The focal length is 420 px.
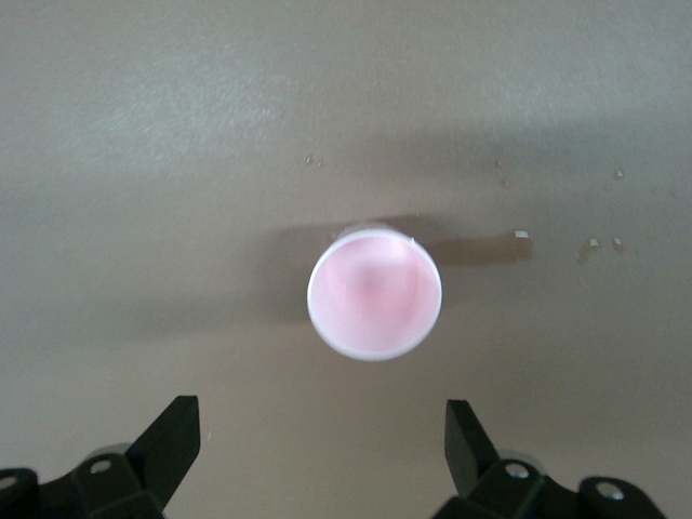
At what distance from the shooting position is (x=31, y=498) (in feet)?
0.319

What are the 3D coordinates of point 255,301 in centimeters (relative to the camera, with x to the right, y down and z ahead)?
(-7.3, 2.9, 32.8)

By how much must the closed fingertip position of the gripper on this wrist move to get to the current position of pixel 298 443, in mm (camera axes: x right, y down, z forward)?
(-34, 96, 203)

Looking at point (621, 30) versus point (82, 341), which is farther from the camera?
point (82, 341)

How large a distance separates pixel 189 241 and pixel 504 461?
268 mm

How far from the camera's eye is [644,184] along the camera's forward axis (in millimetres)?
307

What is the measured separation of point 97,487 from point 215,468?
0.313 meters

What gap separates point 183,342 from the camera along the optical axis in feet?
1.105

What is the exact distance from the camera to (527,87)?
286 mm

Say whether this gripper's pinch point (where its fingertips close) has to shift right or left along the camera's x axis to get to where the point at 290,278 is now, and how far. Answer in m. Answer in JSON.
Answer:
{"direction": "left", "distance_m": 0.035}

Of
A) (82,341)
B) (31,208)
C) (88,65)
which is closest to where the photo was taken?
(88,65)

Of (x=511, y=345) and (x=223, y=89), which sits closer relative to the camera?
(x=223, y=89)

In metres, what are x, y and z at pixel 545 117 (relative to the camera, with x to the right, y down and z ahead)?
(0.138, -0.103, 0.292)

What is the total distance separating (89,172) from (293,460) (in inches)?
11.27

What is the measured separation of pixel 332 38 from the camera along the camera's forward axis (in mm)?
275

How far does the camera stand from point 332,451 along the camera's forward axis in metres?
0.371

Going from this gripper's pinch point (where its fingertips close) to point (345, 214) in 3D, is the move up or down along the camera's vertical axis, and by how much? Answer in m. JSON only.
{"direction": "up", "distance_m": 0.099}

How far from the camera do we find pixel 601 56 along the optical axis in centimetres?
28.2

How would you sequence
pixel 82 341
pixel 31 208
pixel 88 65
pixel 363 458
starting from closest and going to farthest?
pixel 88 65, pixel 31 208, pixel 82 341, pixel 363 458

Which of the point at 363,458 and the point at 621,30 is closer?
the point at 621,30

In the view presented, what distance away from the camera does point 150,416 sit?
357mm

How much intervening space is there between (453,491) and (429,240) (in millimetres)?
242

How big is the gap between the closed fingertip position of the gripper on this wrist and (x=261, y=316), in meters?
0.179

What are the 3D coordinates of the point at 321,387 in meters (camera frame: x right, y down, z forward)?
(-0.023, 0.104, 0.352)

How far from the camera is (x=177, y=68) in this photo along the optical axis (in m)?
0.278

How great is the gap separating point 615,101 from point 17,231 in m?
0.441
